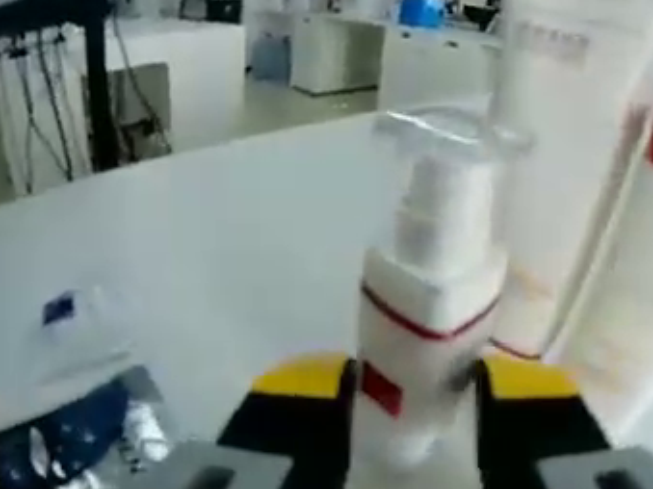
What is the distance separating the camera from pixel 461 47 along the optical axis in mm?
2231

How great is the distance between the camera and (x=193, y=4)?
460.6cm

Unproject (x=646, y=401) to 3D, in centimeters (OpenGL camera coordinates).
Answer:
(9.9, -5.8, -9.4)

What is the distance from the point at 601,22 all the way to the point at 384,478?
16.0 cm

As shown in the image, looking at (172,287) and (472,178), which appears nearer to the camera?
(472,178)

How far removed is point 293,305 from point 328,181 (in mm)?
148

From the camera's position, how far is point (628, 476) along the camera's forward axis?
46 mm

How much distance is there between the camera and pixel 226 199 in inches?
11.68

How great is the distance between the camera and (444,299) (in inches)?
3.17

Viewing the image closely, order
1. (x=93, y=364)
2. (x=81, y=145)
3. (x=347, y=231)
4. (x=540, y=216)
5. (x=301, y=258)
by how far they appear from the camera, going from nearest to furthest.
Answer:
(x=540, y=216), (x=93, y=364), (x=301, y=258), (x=347, y=231), (x=81, y=145)

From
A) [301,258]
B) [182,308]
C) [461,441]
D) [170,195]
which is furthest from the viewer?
[170,195]

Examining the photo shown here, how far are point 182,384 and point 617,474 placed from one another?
0.518 feet

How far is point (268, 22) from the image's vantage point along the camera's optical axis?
3.839m

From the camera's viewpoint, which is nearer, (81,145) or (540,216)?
(540,216)

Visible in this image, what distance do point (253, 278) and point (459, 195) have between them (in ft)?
0.538

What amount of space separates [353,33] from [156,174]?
3530mm

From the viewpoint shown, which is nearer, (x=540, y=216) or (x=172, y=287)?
(x=540, y=216)

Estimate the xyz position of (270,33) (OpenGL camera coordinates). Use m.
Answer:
(-0.690, 2.221, -3.908)

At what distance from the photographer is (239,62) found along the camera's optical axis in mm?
1725

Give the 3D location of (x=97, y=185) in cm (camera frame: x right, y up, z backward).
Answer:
(-20.2, 4.1, -30.7)

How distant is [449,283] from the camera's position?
0.080m

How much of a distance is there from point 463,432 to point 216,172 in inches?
10.97

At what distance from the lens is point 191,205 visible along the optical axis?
28.8 centimetres
